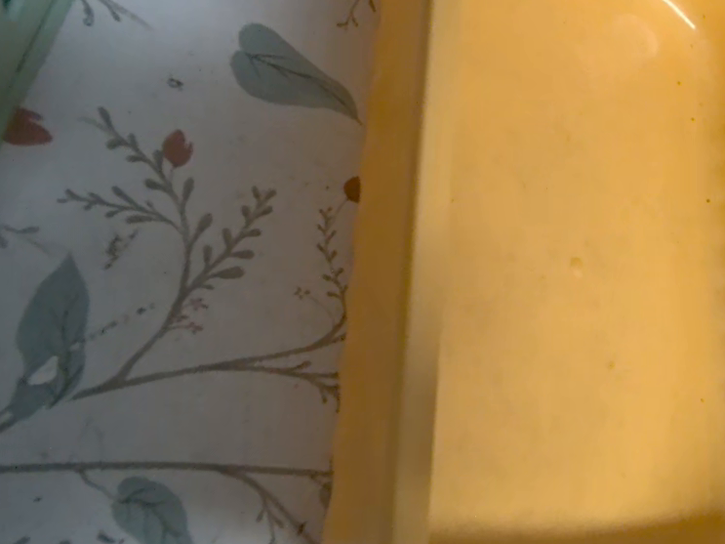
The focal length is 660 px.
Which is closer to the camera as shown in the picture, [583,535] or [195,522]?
[195,522]

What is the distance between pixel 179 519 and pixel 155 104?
0.082m

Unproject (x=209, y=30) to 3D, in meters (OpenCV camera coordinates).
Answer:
(-0.033, -0.053, 0.167)

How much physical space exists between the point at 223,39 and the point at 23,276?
6.5 centimetres

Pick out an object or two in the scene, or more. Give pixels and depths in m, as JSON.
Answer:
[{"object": "storage box", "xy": [599, 201], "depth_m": 0.199}]

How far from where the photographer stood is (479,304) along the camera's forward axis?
0.176m

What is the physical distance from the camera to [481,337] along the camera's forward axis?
0.174m

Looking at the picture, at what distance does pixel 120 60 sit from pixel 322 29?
0.158 ft

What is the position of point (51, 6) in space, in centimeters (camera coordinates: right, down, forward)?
(-5.9, -4.9, 14.9)

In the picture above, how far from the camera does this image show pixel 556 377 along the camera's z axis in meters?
0.180

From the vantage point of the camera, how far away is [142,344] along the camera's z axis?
14.7 centimetres

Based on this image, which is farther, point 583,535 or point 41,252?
point 583,535

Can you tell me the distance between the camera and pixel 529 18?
203 millimetres

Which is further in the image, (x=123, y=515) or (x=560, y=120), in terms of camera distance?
(x=560, y=120)

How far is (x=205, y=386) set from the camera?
0.491 feet

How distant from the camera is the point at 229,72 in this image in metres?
0.166

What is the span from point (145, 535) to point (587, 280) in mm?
128

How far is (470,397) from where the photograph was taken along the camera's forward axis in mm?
169
